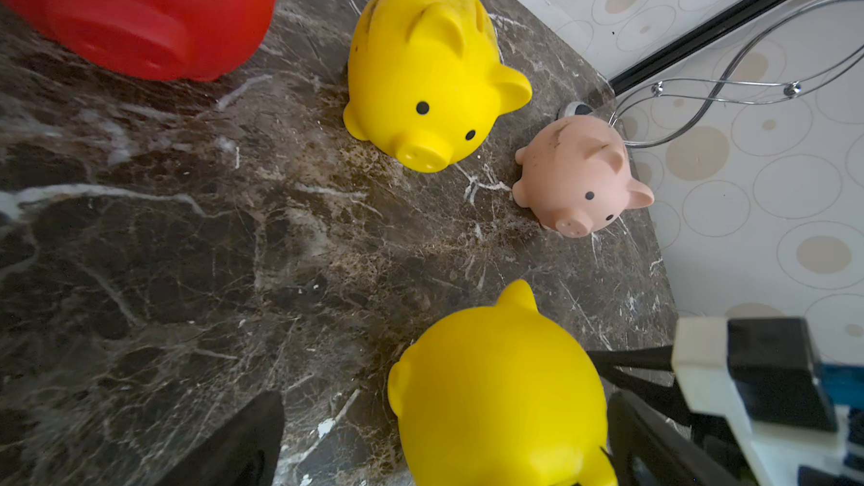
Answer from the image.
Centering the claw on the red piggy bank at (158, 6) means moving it 0.099 meters left and 0.101 meters up.
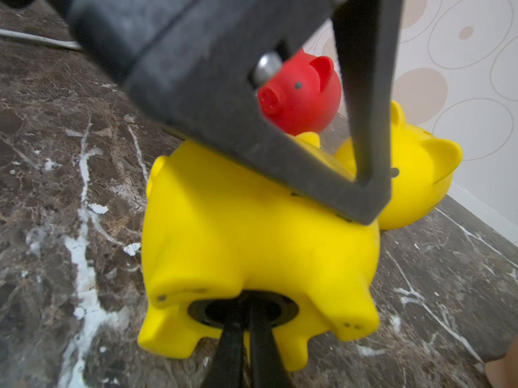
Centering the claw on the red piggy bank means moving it 0.061 meters right and 0.068 meters up.
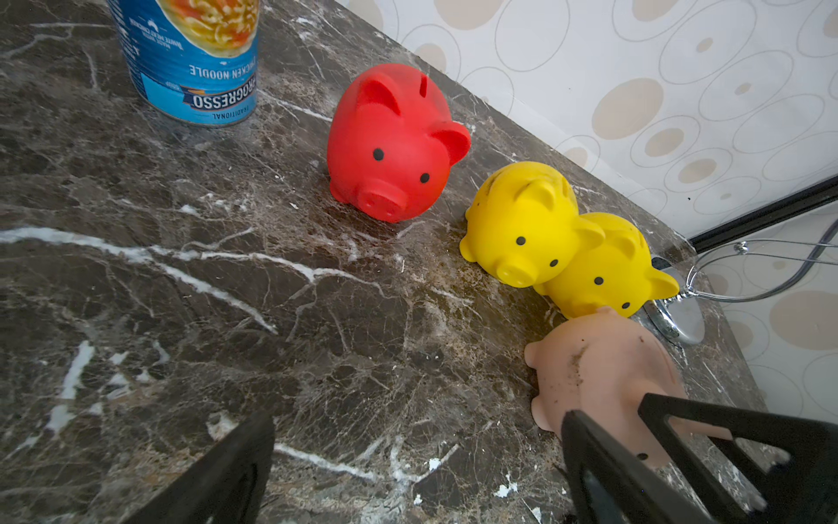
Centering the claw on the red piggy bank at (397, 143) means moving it 0.012 meters left and 0.066 meters up.
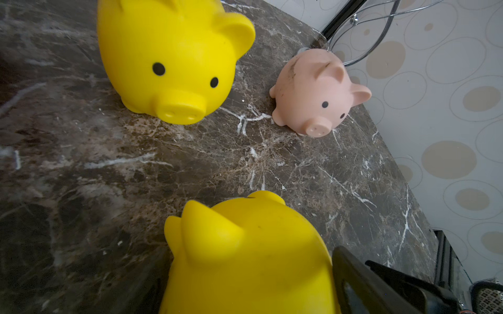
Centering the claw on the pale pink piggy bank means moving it 0.080 meters right and 0.056 meters up.
